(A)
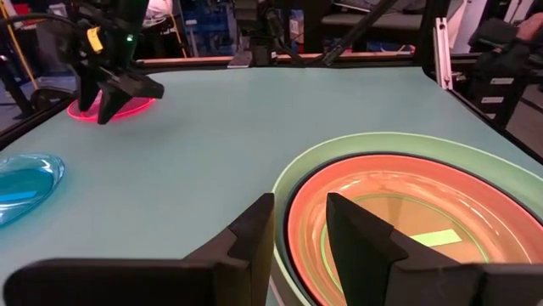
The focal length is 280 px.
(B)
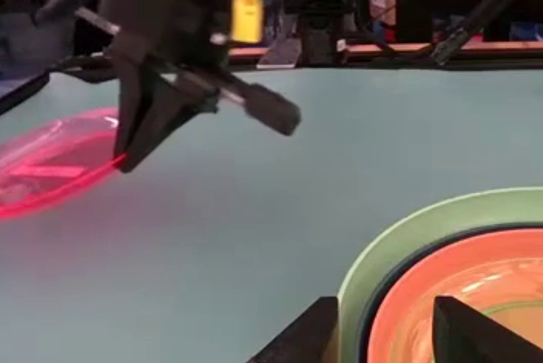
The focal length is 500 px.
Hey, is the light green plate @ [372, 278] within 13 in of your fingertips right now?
yes
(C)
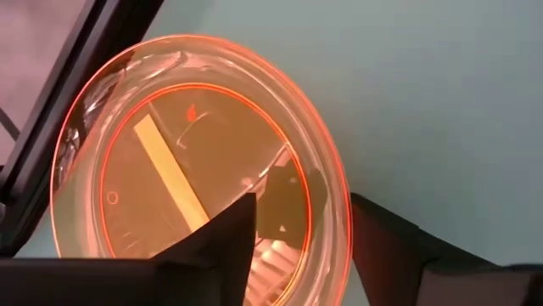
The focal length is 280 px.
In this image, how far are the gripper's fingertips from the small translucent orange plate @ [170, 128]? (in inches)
2.5
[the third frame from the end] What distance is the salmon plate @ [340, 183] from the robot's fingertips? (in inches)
6.4
